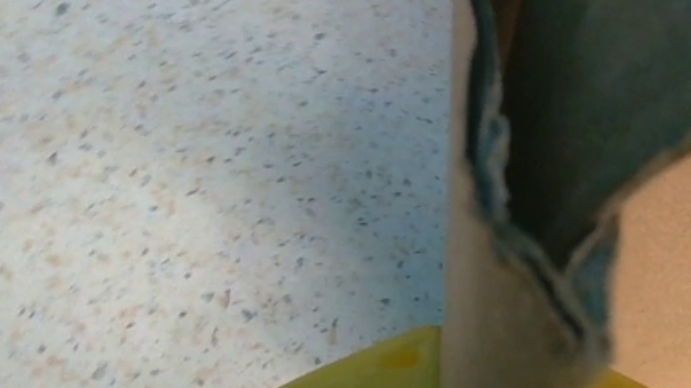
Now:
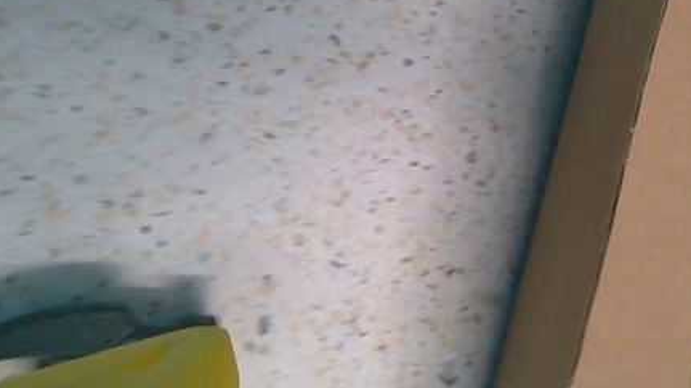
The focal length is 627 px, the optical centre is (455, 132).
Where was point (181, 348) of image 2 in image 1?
on the gripper
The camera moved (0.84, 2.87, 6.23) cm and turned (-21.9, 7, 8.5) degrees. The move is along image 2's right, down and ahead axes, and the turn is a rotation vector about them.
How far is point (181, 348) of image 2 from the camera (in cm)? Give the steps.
Same point in image 1: it moves with the camera, so can't triangulate
Estimated depth: about 8.1 cm
